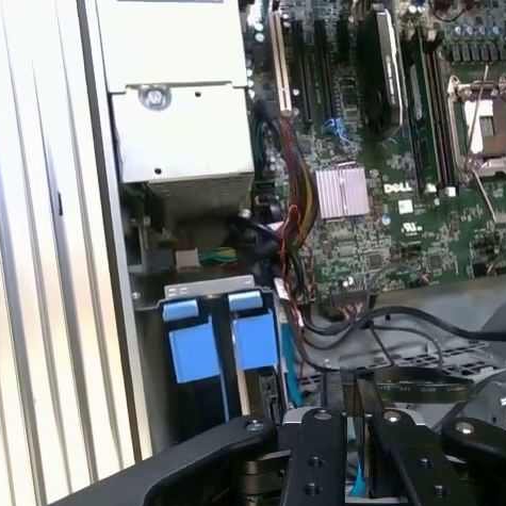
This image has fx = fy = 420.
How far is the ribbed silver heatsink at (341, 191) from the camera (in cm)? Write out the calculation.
Physical size ≈ 4.5 cm
Opposite edges: (338, 165), (345, 217)
Apparent size = √((345 - 338)² + (217 - 165)²) = 52 px
Depth = focal length × physical size / apparent size = 420 × 4.5 / 52 = 36.3 cm
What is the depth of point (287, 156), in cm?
29.0
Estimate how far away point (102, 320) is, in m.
0.347
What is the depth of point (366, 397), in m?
0.134
